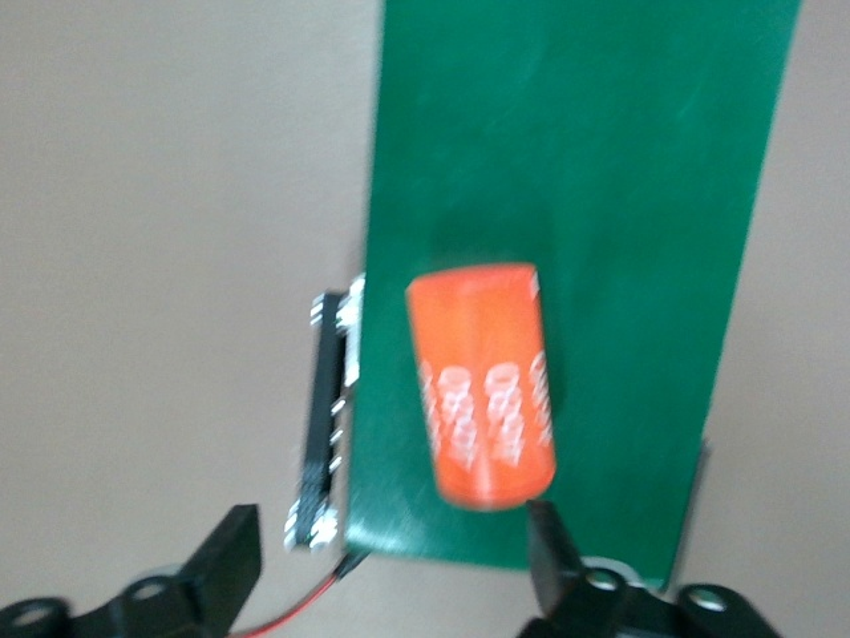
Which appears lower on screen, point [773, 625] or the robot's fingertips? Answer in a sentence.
In the image, point [773, 625] appears lower than the robot's fingertips.
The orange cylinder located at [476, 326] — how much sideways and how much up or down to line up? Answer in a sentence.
The planar move that aligns the end effector with the orange cylinder located at [476, 326] is 26 millimetres right and 61 millimetres up.
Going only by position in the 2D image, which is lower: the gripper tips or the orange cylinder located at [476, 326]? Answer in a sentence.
In the 2D image, the gripper tips appear lower than the orange cylinder located at [476, 326].
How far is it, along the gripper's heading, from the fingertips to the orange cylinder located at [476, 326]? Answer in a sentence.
Projected onto the approach axis, the distance from the fingertips to the orange cylinder located at [476, 326] comes to 15 millimetres.
